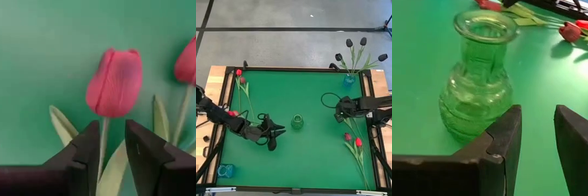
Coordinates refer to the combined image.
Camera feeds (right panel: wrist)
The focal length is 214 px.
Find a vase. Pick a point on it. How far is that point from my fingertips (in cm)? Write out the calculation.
Where the fingertips would meet: pixel (533, 117), depth ~ 11.0 cm
Vase: pixel (476, 77), depth ~ 18.1 cm
Forward = object depth - fingertip depth = 18.1 - 11.0 = 7.1 cm
Right of the fingertips ~ -4.1 cm
Down from the fingertips ~ -2.1 cm
Distance = sqrt(forward**2 + right**2 + down**2) = sqrt(7.1**2 + (-4.1)**2 + (-2.1)**2) = 8.5 cm
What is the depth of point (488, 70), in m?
0.18
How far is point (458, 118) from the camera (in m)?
0.19
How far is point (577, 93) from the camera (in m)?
0.34
